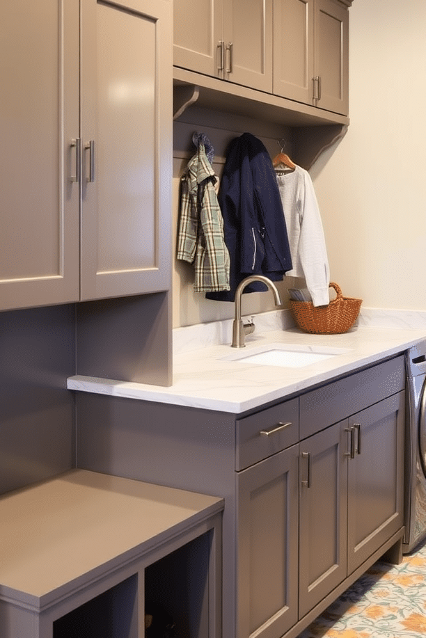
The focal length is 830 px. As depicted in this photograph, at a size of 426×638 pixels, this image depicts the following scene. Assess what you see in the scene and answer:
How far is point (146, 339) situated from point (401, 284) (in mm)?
1893

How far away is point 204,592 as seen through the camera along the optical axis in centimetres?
222

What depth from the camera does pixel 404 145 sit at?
388cm

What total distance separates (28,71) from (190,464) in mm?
1101

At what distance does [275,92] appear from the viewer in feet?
10.6

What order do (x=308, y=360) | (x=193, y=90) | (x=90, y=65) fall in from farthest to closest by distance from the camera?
(x=308, y=360), (x=193, y=90), (x=90, y=65)

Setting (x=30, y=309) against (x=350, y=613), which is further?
(x=350, y=613)

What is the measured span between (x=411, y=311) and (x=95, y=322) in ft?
6.27

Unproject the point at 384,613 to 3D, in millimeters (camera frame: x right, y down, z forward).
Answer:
(589, 1013, 2945)

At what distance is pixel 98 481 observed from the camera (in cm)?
237

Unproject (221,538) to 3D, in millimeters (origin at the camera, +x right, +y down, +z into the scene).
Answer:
(22, 576, 2219)

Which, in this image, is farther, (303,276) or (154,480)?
(303,276)

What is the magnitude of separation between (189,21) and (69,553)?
1.72 metres

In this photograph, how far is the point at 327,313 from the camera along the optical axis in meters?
3.71

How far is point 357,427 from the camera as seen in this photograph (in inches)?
114

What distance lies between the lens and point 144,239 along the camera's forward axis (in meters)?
2.30

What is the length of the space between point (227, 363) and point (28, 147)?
4.05ft

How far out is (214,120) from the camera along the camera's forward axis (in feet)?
10.8

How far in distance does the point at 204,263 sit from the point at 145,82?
0.95 m

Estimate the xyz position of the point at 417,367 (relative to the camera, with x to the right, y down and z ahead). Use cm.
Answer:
(83, 20, 344)

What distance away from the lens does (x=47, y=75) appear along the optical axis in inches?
76.0

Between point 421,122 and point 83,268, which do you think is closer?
point 83,268

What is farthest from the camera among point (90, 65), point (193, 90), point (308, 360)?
point (308, 360)
